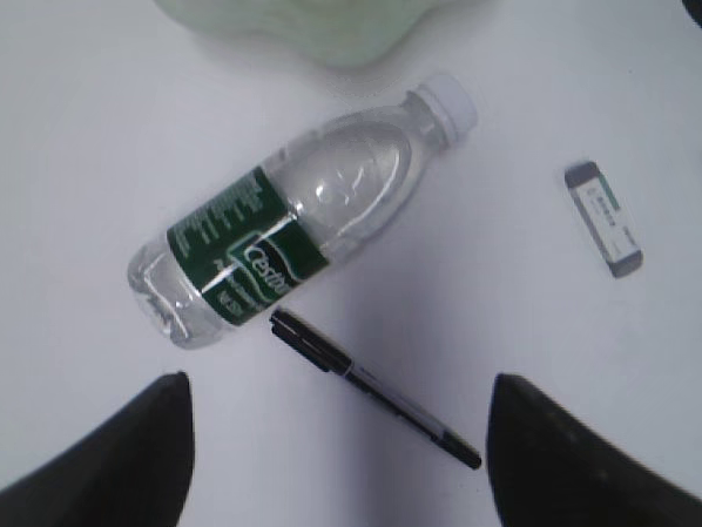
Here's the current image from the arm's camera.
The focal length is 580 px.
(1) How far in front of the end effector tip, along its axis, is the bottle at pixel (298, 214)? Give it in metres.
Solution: 0.139
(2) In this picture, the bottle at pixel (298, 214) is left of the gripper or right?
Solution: left
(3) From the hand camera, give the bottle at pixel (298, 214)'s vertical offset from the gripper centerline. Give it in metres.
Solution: 0.002 up
